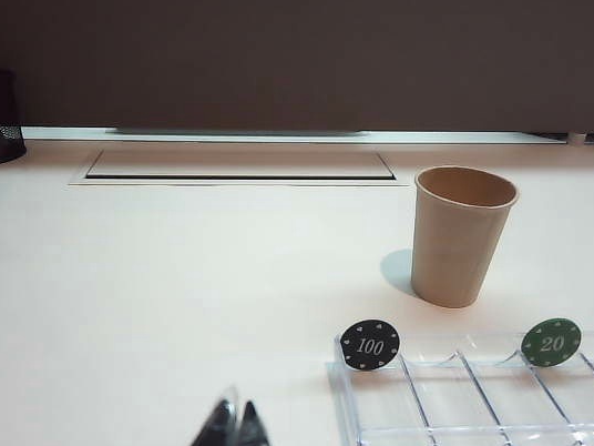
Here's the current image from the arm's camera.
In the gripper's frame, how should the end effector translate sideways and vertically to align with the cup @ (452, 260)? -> To center the cup @ (452, 260) on the tool axis, the gripper moves 0.131 m right and 0.125 m down.
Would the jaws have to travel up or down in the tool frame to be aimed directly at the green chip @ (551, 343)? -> Move down.
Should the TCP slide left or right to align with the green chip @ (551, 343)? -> Right, as far as I can tell.
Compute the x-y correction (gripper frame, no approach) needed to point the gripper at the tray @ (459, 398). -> The gripper should go 0.116 m right and 0.167 m down.
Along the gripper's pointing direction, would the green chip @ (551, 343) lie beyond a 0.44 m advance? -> Nope
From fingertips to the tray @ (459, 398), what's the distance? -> Close to 0.255 m.
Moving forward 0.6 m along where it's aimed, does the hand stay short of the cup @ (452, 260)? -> Nope
